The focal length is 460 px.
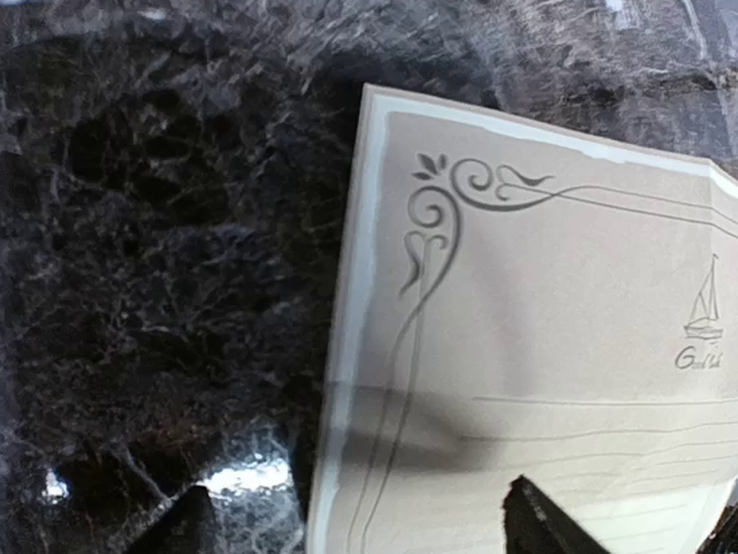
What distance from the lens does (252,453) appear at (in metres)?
0.109

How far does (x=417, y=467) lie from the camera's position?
0.128 meters

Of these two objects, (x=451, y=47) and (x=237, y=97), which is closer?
(x=237, y=97)

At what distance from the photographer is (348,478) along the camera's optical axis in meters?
0.122

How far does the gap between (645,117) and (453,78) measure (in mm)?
124

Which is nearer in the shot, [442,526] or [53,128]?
[53,128]

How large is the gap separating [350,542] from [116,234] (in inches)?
4.25

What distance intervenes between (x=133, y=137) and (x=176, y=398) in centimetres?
5.9

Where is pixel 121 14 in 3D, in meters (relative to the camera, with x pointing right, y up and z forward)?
(-0.054, 0.058, 0.080)

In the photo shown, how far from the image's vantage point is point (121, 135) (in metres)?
0.085

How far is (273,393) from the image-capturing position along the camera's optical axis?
0.360ft

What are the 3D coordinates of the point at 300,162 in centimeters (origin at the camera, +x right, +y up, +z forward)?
(-1.6, 2.7, 10.6)

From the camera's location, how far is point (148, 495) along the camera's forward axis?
9.6 cm

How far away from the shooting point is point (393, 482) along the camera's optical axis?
0.413ft

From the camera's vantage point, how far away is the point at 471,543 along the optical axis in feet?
0.449

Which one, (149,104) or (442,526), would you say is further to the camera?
(442,526)

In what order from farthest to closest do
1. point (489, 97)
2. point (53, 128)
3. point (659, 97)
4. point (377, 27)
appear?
point (659, 97), point (489, 97), point (377, 27), point (53, 128)

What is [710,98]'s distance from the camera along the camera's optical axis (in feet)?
0.763

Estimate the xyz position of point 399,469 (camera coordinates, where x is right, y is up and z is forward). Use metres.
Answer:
(0.009, -0.056, 0.126)

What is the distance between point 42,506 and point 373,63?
141 mm

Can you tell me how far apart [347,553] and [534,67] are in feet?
0.557

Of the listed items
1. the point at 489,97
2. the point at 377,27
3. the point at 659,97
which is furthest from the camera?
the point at 659,97

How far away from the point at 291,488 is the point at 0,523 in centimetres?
7.9
